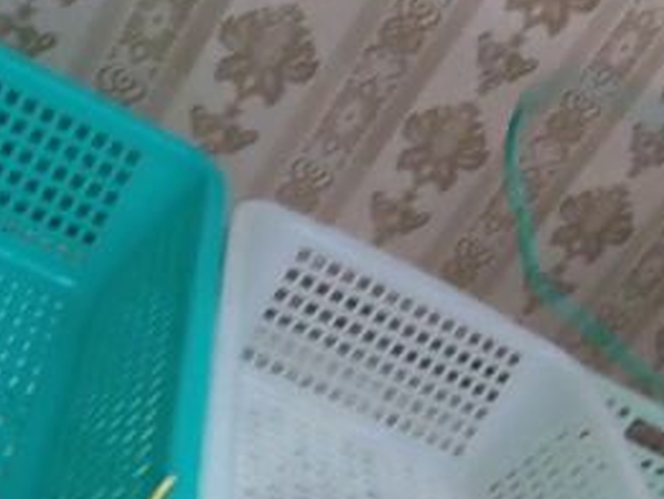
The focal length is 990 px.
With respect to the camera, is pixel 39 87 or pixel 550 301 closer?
pixel 39 87

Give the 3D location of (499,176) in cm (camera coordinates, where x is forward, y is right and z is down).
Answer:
(70.6, 12.1, -5.3)

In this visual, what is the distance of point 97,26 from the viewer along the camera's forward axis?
608mm

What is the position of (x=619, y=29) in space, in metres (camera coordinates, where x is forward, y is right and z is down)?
(0.655, 0.195, -0.150)

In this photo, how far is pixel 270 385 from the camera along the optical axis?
0.612m

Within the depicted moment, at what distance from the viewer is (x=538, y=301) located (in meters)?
0.772

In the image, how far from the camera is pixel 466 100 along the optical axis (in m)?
0.669

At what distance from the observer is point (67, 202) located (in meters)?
0.584

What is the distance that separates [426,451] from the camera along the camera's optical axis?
2.114ft

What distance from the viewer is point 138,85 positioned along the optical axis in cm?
63.2

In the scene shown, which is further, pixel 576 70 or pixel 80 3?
pixel 576 70

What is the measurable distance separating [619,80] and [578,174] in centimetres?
7.6

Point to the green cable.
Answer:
(512, 171)

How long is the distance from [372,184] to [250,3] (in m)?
0.157

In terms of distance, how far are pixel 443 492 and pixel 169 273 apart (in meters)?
0.244

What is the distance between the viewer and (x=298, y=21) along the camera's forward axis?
0.623m

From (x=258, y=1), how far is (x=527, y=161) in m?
0.226
